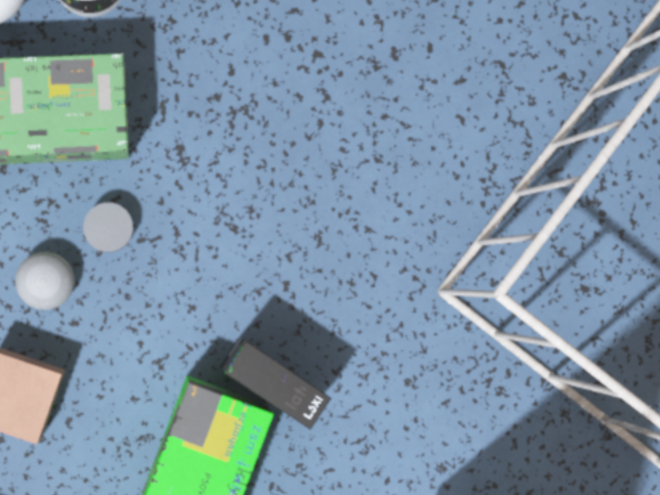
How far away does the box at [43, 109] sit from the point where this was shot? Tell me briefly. Somewhere near 103.7 cm.
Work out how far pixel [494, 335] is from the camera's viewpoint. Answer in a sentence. I'd say 114.4 cm.
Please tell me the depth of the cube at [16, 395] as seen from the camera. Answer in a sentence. The camera is 105.6 cm from the cube at [16, 395].
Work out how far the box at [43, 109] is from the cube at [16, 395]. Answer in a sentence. It comes to 20.4 cm.
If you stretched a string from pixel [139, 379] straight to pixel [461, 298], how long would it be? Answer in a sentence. It comes to 25.3 cm.
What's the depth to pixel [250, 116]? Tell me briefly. Close to 113.2 cm.
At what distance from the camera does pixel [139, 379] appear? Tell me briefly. Depth: 111.8 cm.
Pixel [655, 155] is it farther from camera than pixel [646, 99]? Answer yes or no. yes
